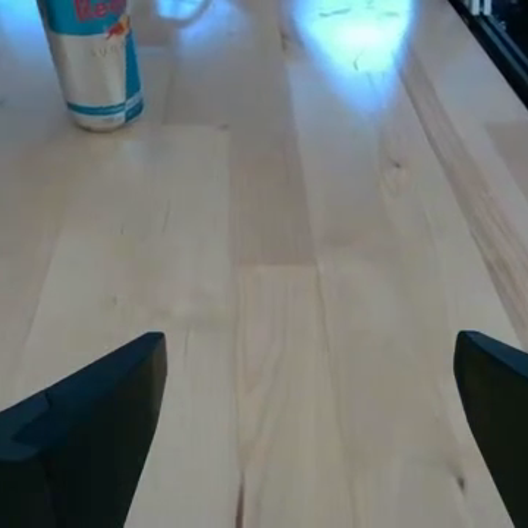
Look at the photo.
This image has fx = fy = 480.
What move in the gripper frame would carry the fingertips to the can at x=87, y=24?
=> Left 0.111 m / up 0.096 m / forward 0.210 m
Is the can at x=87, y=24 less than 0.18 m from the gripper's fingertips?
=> Nope
